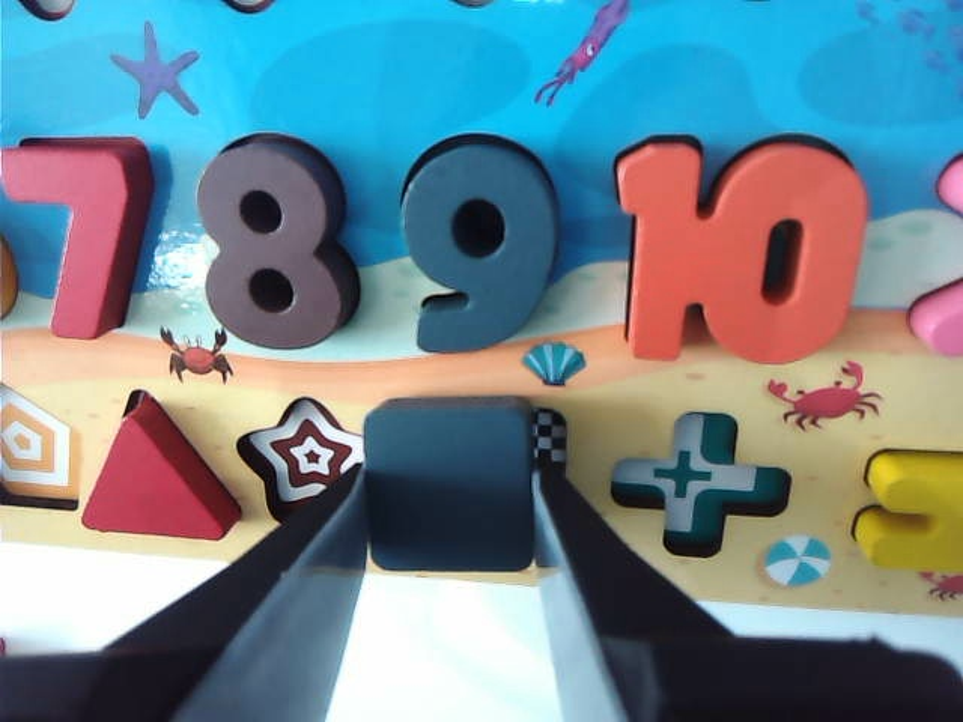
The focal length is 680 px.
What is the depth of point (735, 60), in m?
0.109
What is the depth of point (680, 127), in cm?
11.4
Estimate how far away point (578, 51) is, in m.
0.111
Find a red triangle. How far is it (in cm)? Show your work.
Position in the image: (155, 488)
Opposite edges: (108, 456), (239, 508)
Size in pixels = √((239 - 108)² + (508 - 456)²) = 141 px
Physical size ≈ 3.1 cm
Distance = focal length · physical size / size in pixels = 680 · 3.1 / 141 = 15.0 cm
